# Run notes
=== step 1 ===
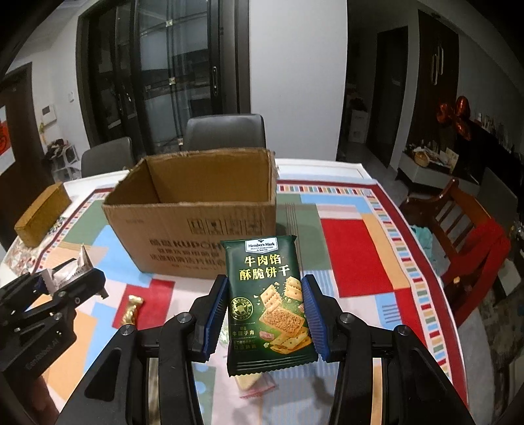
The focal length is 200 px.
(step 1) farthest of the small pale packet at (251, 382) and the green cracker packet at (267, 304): The small pale packet.
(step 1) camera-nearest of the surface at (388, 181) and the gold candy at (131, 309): The gold candy at (131, 309).
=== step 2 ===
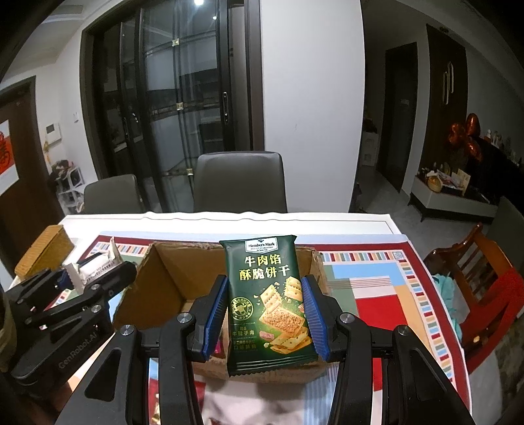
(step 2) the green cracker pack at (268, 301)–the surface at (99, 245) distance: 0.656 m.
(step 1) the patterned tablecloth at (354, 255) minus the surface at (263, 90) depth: -0.713 m.
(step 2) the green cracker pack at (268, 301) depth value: 0.109 m.
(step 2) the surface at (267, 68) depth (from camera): 0.873 m.
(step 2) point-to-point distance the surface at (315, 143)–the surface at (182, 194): 1.117 m.
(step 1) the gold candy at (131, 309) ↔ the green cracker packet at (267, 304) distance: 0.258 m.
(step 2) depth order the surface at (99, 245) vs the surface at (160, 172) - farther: The surface at (160, 172).
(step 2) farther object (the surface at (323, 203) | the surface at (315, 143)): The surface at (323, 203).
